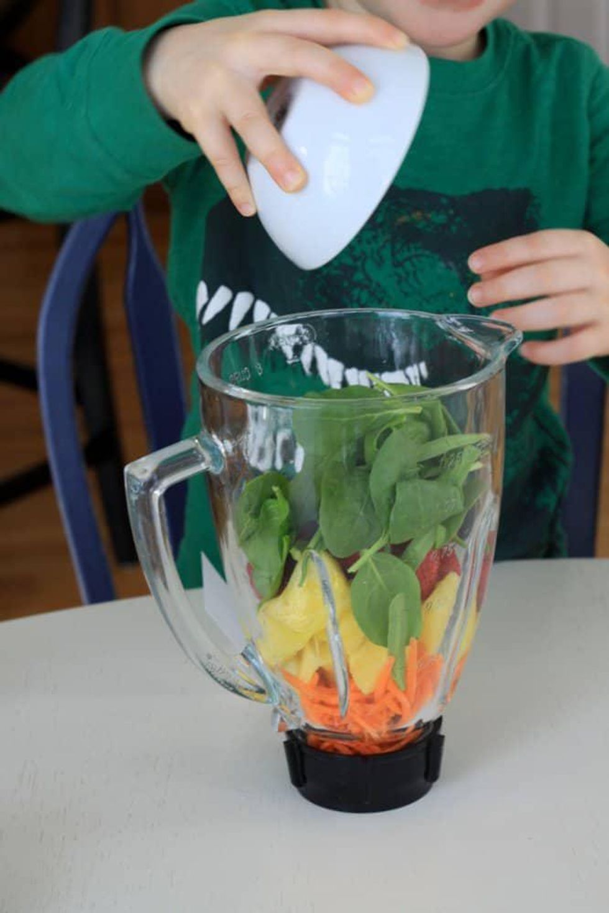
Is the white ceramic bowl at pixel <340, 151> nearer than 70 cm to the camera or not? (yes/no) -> no
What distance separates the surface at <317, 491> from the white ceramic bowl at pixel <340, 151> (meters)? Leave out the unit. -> 0.175
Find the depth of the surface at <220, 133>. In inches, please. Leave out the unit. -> 39.5
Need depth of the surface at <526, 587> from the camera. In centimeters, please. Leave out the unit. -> 107.1
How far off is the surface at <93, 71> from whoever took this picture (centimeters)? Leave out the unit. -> 115.7
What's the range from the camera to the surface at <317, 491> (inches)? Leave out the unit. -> 33.0
